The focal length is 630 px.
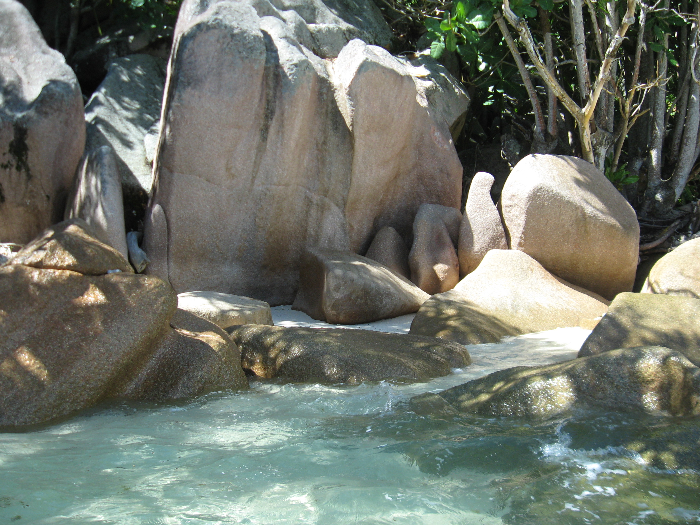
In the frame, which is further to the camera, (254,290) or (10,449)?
(254,290)

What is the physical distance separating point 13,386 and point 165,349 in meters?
0.97

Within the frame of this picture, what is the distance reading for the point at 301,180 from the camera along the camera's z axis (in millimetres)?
8170

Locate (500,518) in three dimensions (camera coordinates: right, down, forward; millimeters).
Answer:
(606, 1031, 2517)

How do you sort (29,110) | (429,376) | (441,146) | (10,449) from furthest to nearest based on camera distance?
(441,146) → (29,110) → (429,376) → (10,449)

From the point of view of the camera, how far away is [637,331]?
5.14m

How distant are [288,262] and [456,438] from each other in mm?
5118

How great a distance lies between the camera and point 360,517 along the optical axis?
2545 mm

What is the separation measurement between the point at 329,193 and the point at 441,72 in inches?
117

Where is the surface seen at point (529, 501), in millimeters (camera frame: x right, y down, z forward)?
(756, 1007, 2632)

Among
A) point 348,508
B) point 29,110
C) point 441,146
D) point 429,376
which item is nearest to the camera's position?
point 348,508

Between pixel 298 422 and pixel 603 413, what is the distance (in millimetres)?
1737

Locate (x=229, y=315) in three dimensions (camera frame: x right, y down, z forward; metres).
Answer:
(-1.17, 0.52, 6.13)

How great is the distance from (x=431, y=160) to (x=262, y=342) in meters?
4.74

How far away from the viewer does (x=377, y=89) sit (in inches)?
322

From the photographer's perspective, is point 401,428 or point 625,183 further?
point 625,183

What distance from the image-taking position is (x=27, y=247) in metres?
4.42

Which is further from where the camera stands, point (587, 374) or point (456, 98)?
point (456, 98)

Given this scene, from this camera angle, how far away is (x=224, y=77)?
747 cm

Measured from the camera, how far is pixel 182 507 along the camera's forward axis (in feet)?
8.50

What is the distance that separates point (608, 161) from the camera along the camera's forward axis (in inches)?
369

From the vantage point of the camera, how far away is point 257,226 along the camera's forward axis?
25.9 feet

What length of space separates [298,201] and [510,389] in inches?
194
